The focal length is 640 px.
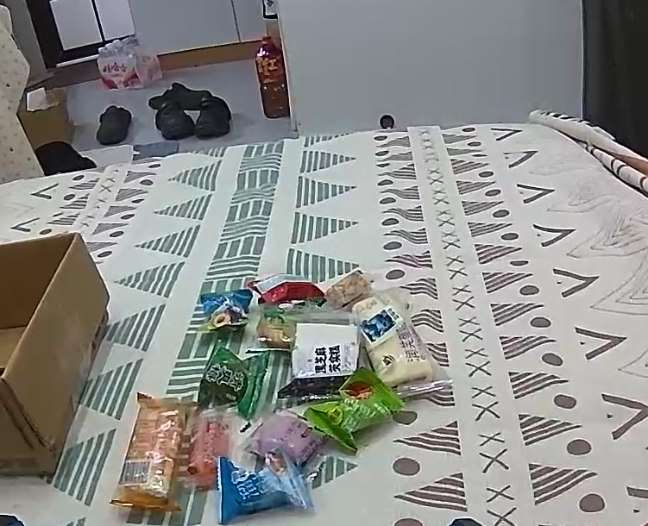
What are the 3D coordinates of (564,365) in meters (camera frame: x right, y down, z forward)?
(0.187, 0.072, 0.468)

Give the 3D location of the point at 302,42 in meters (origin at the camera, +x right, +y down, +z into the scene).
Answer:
(-0.045, -0.619, 1.732)

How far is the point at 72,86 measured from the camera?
291.9cm

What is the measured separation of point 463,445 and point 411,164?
0.437 m

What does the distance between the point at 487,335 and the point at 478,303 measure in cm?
4.3

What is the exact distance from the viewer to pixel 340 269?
614mm

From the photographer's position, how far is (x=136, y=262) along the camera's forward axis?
2.183ft

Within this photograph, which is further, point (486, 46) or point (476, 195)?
point (486, 46)

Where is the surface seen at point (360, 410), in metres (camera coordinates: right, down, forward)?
(0.025, 0.097, 0.418)

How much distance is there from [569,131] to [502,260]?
32.9 centimetres

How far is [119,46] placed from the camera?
273.0 centimetres

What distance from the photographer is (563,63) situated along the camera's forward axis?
170.1 cm

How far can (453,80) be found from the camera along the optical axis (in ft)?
5.776

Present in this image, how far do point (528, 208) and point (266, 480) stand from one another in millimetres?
428

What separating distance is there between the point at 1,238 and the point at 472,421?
660 mm

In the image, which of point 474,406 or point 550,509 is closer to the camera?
point 550,509

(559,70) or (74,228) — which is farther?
(559,70)

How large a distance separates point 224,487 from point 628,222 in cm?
43.7

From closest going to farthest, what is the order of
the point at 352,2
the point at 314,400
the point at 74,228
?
the point at 314,400 → the point at 74,228 → the point at 352,2

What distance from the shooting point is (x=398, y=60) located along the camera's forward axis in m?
1.741

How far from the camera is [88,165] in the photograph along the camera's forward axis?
1.991m

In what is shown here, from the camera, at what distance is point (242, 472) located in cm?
38.0

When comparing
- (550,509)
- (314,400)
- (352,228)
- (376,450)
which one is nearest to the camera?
(550,509)
